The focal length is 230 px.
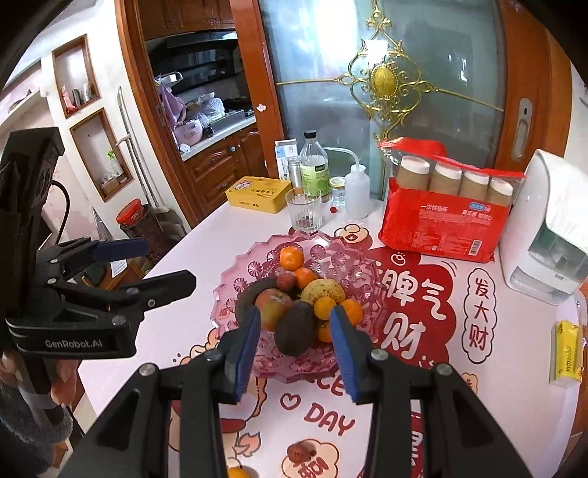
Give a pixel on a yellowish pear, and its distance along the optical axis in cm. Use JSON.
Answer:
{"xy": [323, 289], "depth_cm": 33.8}

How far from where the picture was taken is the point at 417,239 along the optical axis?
0.408 meters

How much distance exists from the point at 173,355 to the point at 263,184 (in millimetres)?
508

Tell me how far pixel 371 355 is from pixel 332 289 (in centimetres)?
26.2

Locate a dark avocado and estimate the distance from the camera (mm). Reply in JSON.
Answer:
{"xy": [296, 333], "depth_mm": 297}

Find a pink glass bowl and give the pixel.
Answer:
(235,279)

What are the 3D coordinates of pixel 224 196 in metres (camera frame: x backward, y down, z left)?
(-1.575, -0.420, 0.524)

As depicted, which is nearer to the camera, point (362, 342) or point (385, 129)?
point (362, 342)

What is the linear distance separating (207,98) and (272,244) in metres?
1.605

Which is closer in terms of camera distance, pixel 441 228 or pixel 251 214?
pixel 441 228

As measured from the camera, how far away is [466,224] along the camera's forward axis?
342 millimetres

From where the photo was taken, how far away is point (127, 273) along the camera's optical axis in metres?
1.152

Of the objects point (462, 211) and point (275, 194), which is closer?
point (462, 211)

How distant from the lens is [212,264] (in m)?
0.507

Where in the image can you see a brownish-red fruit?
(300,452)

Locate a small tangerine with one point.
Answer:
(237,473)

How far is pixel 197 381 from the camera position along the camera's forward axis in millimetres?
61

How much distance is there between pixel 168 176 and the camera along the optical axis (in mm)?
1110

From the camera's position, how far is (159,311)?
0.429 meters

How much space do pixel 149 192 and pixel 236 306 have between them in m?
1.373

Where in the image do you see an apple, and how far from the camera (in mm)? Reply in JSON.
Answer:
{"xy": [272, 305], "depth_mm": 331}

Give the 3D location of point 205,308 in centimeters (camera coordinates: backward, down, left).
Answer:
(-42.3, 11.3, 18.1)

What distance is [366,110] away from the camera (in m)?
0.461
